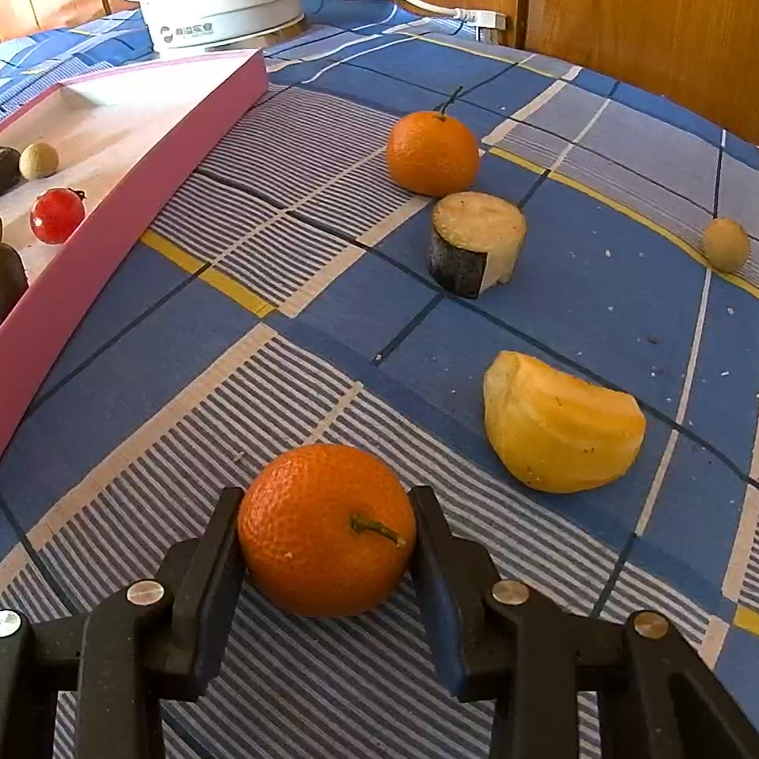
[request] In which direction, leftward or rightward from the camera, would a sideways sweep of the orange at <326, 529> bring it into contact with the small yellow round fruit at <39, 160>?
[reply] leftward
[request] Is the part of the pink-rimmed tray at <146, 191> lost if only the right half of the frame is kept?
[reply] yes
[request] A card covers exactly one half of the image, right or left. Which half must it be if the part of the pink-rimmed tray at <146, 191> is hidden?
[reply] left
[request] In a horizontally flipped, selfie-style version of this photo, is the small yellow round fruit at <39, 160> on the left or right?
[reply] right
[request] Someone behind the camera is looking at the cherry tomato at <57, 215>. Which way should they turn their head to see the yellow wedge at <560, 424>, left or right?
[reply] right
[request] If you slide a card upward over the picture from the bottom, which of the yellow wedge at <560, 424> or the small yellow round fruit at <39, 160> disappears sooner?
[reply] the yellow wedge
